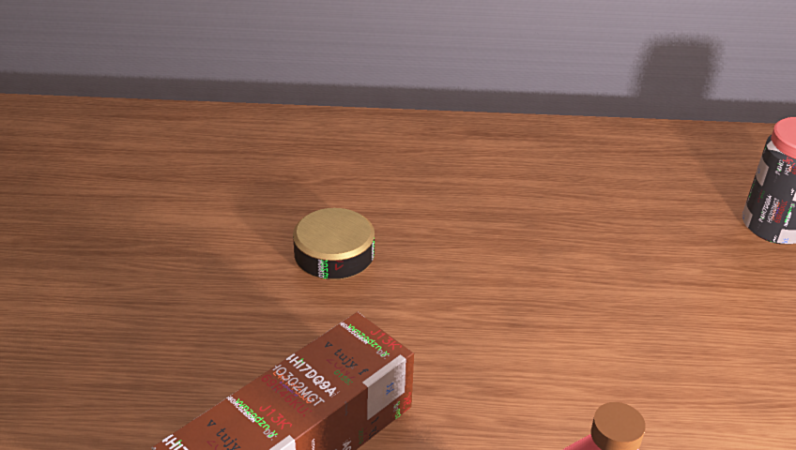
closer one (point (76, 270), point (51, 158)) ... point (76, 270)
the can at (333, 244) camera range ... 91.1 cm
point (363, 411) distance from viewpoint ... 73.1 cm
